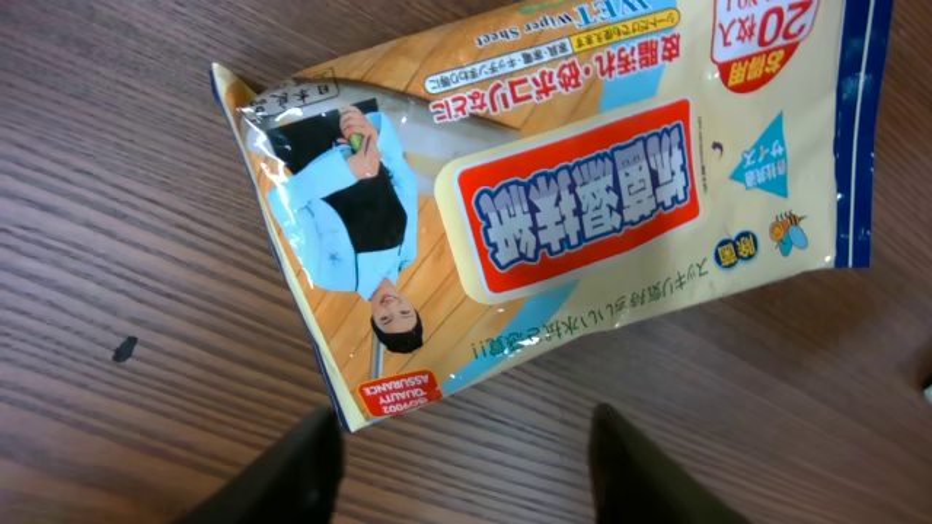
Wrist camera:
the packet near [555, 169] lateral position vs fingertips: Right: 2.8 centimetres.
wrist image vertical delta from the gripper axis to the packet: Up: 3.3 centimetres.
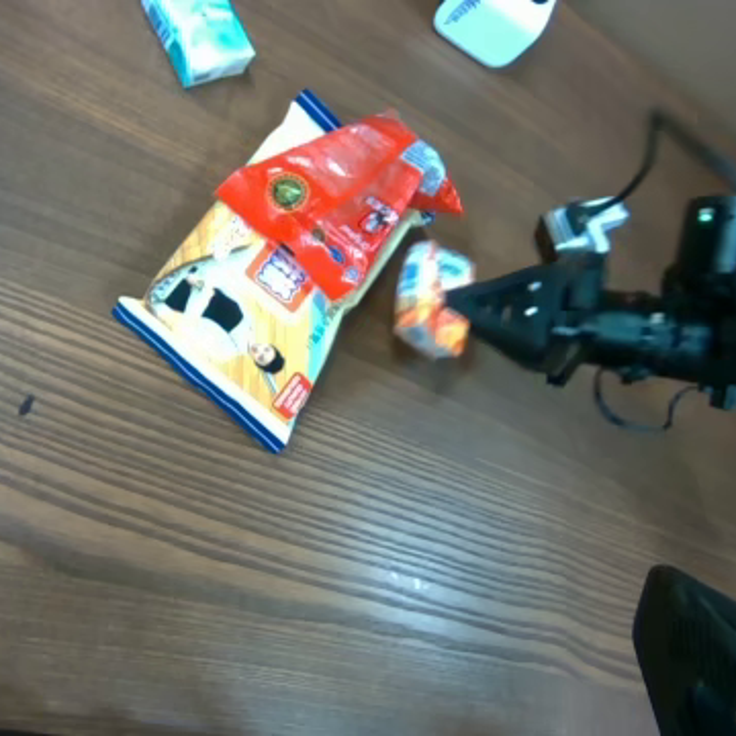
the packet near [234, 313] lateral position vs fingertips: Left: 4.5 centimetres.
